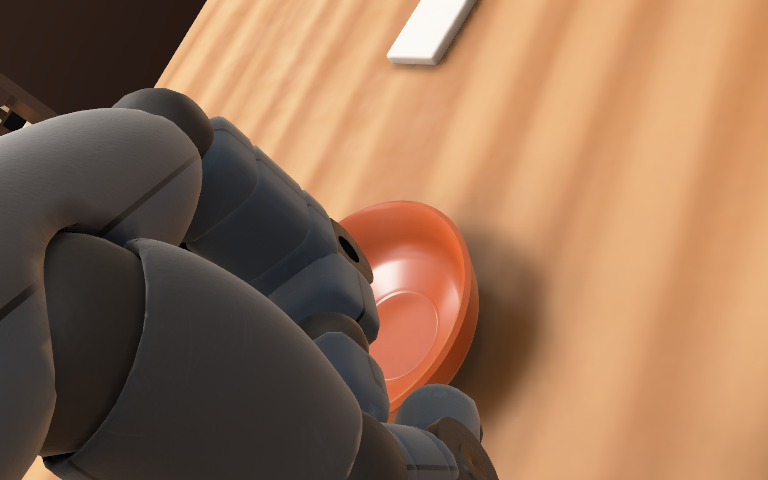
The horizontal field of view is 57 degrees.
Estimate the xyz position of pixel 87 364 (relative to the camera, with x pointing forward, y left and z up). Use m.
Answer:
(0.066, 0.028, -0.012)

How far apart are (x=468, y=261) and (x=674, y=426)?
0.087 meters

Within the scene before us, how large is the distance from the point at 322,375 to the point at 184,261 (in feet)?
0.069

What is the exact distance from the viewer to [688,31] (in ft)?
0.993

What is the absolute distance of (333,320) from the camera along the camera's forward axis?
120 mm

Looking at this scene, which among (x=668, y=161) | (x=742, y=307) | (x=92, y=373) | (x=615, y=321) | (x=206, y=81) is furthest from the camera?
(x=206, y=81)

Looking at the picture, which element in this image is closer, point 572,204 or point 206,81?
point 572,204

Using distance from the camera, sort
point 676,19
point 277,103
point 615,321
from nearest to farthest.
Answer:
point 615,321 < point 676,19 < point 277,103

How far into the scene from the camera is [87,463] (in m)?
0.070

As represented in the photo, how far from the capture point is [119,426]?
68mm

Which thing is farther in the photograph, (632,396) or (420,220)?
(420,220)

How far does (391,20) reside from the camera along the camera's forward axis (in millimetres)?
443

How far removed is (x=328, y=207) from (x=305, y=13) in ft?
0.661

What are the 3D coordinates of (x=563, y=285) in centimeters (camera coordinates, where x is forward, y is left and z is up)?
(27.2, -6.9, -1.8)

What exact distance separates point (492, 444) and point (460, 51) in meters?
0.220

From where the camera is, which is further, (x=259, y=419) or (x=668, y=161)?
(x=668, y=161)

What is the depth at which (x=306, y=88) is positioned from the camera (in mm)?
459

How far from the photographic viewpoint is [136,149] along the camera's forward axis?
91 mm

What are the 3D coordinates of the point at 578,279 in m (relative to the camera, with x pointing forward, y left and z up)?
(0.270, -0.074, -0.015)

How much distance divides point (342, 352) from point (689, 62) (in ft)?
0.802

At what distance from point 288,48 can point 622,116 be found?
277mm

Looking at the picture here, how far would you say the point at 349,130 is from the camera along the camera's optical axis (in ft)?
1.336

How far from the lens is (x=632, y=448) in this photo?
0.743 feet
